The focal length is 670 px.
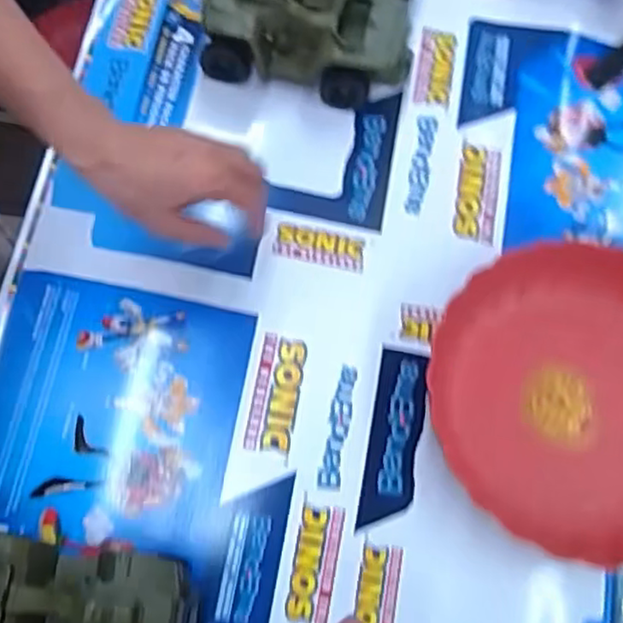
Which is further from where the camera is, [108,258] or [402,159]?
[402,159]

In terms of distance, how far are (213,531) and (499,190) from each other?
1.289 feet

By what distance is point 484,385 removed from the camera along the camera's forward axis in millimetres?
553

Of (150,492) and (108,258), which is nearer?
(150,492)

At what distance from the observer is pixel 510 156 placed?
2.153ft

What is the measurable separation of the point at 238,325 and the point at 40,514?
0.218m

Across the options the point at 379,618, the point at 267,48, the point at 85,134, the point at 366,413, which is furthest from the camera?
the point at 267,48

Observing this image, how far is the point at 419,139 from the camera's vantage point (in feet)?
2.104

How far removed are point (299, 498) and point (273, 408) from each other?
0.074 meters

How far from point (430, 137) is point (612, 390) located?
0.269m

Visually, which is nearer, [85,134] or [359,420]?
[85,134]

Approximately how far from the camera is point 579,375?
1.898 ft

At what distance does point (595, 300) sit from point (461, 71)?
25.6cm

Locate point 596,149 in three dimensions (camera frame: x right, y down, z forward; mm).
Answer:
(257, -147, 669)

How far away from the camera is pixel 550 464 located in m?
0.543

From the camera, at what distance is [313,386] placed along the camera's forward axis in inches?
21.52

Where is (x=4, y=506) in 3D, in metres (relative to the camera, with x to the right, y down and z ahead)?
(-0.236, 0.150, 0.481)

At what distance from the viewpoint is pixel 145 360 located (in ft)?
1.754

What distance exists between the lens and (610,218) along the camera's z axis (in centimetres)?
64.3

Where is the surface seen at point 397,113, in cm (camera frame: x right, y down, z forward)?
(7.6, -18.3, 65.0)

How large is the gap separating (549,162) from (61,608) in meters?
0.555

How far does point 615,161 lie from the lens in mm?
664

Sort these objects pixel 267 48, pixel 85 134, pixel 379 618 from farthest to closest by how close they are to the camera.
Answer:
pixel 267 48, pixel 379 618, pixel 85 134
